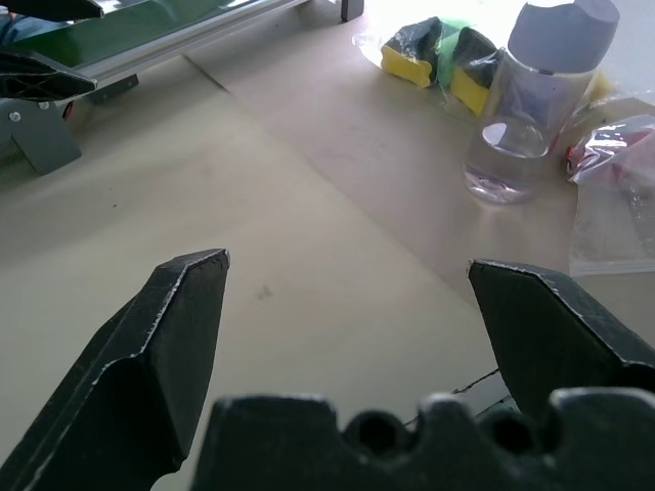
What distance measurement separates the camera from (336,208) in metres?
0.34

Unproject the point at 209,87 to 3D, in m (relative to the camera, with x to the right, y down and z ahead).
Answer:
(-0.129, -0.175, 0.450)

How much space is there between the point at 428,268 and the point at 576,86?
0.518ft

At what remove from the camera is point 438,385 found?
236mm

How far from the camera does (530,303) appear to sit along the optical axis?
7.6 cm

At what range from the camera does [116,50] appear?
35.4 centimetres

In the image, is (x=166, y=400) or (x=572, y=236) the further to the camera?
(x=572, y=236)

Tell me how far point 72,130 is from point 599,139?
1.507ft

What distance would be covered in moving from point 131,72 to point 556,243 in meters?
0.40

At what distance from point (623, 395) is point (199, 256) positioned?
81 millimetres

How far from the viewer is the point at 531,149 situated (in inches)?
11.59

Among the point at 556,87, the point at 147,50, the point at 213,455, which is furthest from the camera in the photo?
the point at 147,50

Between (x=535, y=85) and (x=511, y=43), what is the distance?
37mm

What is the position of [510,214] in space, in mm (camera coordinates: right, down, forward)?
(153, -25, 335)

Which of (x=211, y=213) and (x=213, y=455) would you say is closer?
(x=213, y=455)

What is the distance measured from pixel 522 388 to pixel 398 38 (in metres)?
0.47

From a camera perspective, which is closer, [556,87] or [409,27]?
[556,87]

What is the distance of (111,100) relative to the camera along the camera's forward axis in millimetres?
424

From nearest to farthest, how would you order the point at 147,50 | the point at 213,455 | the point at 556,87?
1. the point at 213,455
2. the point at 556,87
3. the point at 147,50

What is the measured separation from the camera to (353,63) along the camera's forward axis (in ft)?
1.63

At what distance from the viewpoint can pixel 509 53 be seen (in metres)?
0.29

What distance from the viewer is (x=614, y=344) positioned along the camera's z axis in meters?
0.06

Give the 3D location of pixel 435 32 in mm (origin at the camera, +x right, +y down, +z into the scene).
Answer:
(120, -231, 441)
